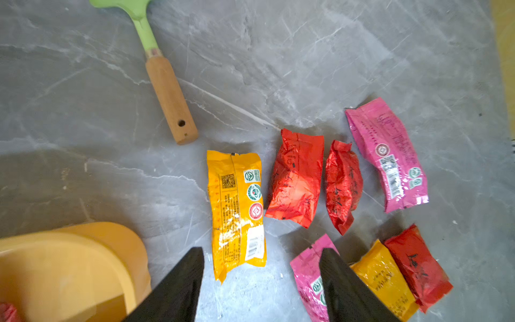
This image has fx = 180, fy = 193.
**Is the wooden handle seen at column 166, row 91 beyond where the jaws end up after a 0.07 m advance along their pointing direction? (yes/no)**
yes

**The wooden handle seen at column 166, row 91, left or right of the fingertips, and how much (meters)?**
left: 0.087 m

